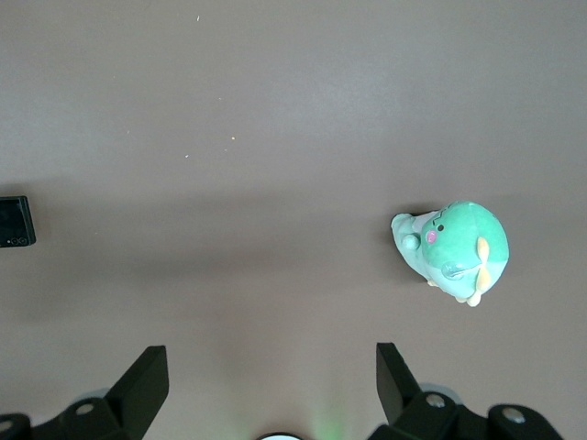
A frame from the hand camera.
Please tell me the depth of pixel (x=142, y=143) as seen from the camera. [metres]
Around 0.566 m.
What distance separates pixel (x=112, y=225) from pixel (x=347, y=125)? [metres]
About 0.424 m.
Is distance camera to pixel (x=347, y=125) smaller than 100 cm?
yes
